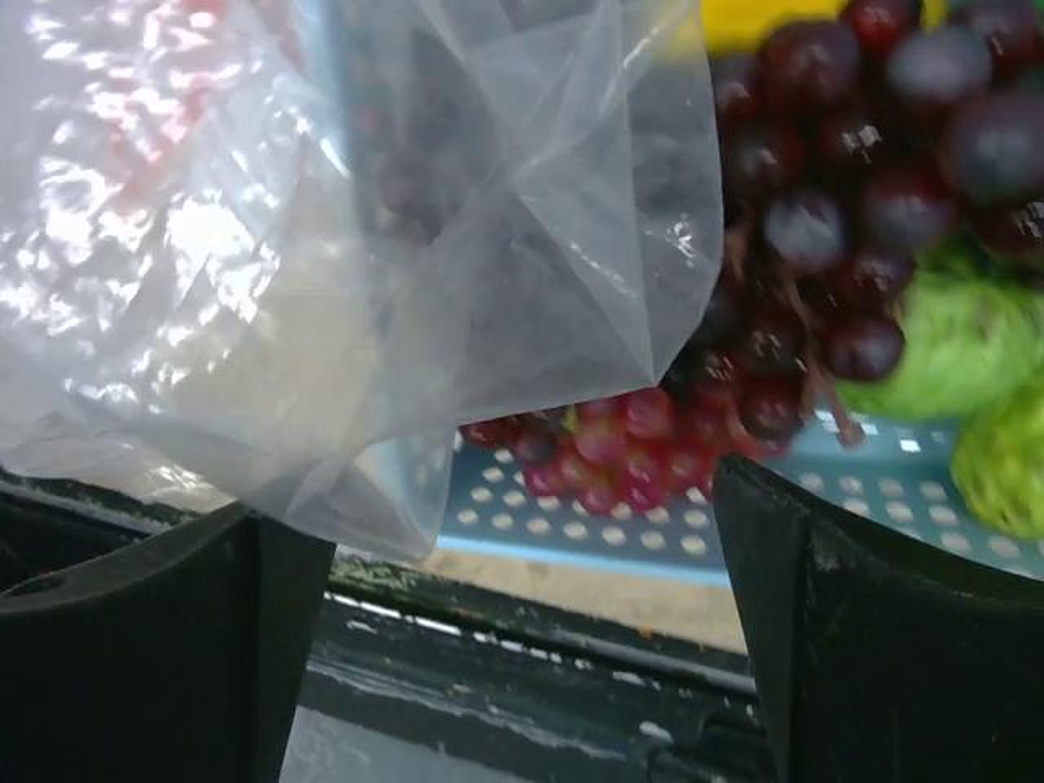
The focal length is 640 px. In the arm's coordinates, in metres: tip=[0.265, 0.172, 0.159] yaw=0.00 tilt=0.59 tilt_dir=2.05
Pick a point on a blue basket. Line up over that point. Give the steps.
Blue basket: at (893, 480)
Where the gripper would land: (633, 310)
Offset right in the image ≈ 0.112 m
Offset up in the image ≈ -0.056 m
Image right, in the arm's axes = (cos(yaw), sin(yaw)) = (cos(0.00), sin(0.00)) = (1.000, 0.000)
Image up, in the arm's axes = (-sin(yaw), cos(yaw)) = (0.000, 1.000)
Move = offset right * image right + offset up * image up = 0.112 * (1.000, 0.000) + (-0.056) * (0.000, 1.000) = (0.112, -0.056) m
Goal = tip + move = (0.265, 0.172) + (0.112, -0.056) = (0.377, 0.116) m
Distance to move = sqrt(0.112^2 + (-0.056)^2) = 0.125 m
Lined up before the move (within 0.02 m)? 0.125 >= 0.02, so no
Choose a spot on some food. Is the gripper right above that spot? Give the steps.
Food: at (999, 455)
Where the gripper would land: (633, 310)
Offset right in the image ≈ 0.129 m
Offset up in the image ≈ -0.022 m
Image right, in the arm's axes = (cos(yaw), sin(yaw)) = (cos(0.00), sin(0.00)) = (1.000, 0.000)
Image up, in the arm's axes = (-sin(yaw), cos(yaw)) = (0.000, 1.000)
Move = offset right * image right + offset up * image up = 0.129 * (1.000, 0.000) + (-0.022) * (0.000, 1.000) = (0.129, -0.022) m
Goal = tip + move = (0.265, 0.172) + (0.129, -0.022) = (0.394, 0.150) m
Distance to move = sqrt(0.129^2 + (-0.022)^2) = 0.131 m
Lined up (within 0.02 m)? 0.131 >= 0.02, so no
